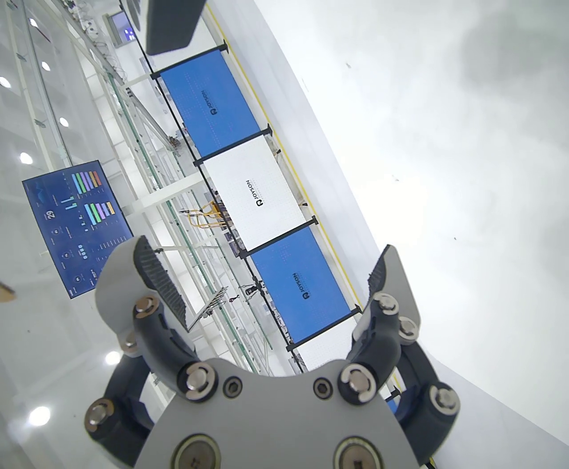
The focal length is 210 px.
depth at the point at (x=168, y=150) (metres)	6.487
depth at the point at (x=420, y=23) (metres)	0.180
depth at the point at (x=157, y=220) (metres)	6.120
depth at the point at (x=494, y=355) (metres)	0.276
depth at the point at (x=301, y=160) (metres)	2.398
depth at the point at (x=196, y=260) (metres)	6.312
